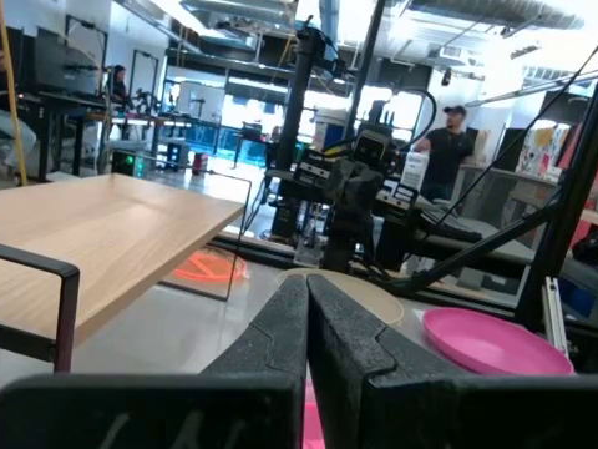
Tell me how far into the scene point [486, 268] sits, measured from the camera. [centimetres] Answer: Around 108.8 cm.
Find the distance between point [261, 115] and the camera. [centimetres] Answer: Around 481.6 cm.
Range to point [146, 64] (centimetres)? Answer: Around 477.6 cm.
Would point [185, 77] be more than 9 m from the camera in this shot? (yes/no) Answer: No.
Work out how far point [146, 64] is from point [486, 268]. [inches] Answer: Around 190.3 in.
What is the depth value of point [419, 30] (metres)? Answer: Around 4.813 m.
